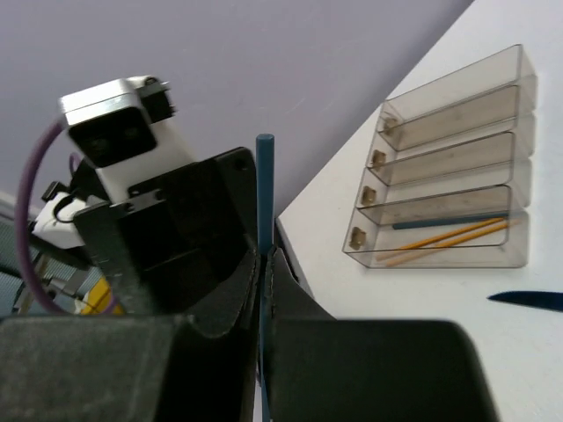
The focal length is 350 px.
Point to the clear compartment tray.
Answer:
[519, 93]

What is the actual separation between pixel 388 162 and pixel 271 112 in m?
0.290

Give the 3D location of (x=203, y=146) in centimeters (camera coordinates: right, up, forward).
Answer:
(-17.6, 15.7, 77.6)

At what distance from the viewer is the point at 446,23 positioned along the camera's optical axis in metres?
0.749

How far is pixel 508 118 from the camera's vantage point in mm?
499

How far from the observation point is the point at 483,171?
19.24 inches

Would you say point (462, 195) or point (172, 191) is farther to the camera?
point (462, 195)

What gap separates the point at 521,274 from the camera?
1.271 feet

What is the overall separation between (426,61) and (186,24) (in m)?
0.493

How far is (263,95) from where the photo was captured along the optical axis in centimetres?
74.7

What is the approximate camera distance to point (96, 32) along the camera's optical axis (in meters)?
0.620

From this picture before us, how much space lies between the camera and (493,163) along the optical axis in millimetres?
481

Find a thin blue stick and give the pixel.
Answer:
[264, 171]

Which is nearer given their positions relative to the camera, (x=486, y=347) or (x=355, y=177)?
(x=486, y=347)

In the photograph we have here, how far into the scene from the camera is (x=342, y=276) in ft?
1.954

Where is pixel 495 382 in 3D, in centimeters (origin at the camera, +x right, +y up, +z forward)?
(22.3, -17.4, 35.5)

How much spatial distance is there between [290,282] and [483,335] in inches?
15.01

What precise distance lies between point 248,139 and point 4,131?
481 millimetres

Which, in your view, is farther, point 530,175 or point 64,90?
point 64,90
